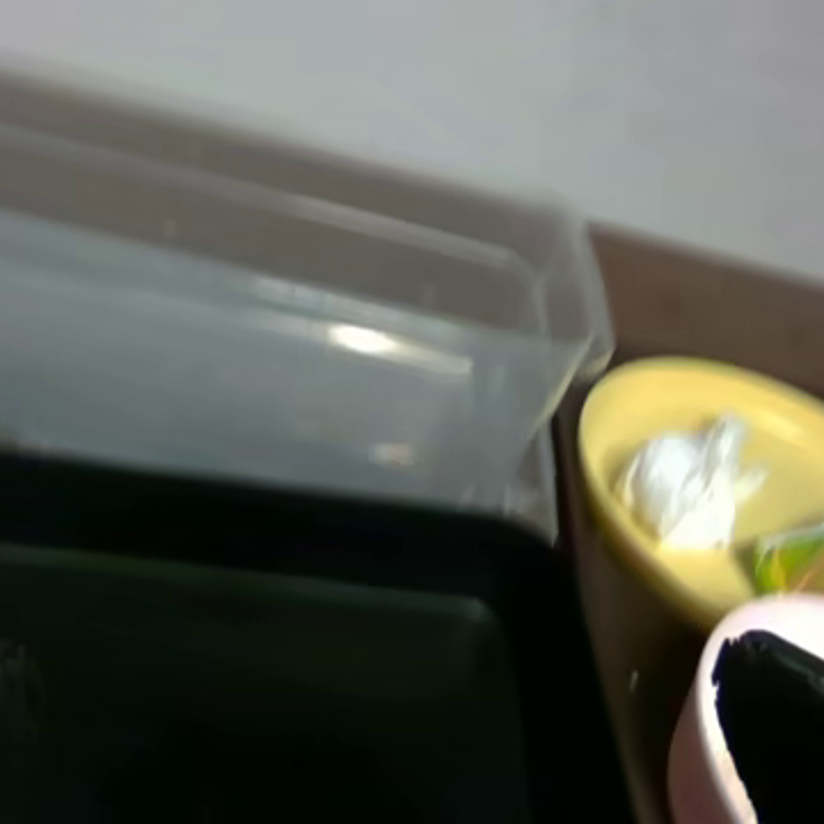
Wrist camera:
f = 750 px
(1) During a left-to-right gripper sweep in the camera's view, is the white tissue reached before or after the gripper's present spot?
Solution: After
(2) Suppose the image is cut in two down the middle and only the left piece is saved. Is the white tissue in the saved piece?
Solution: No
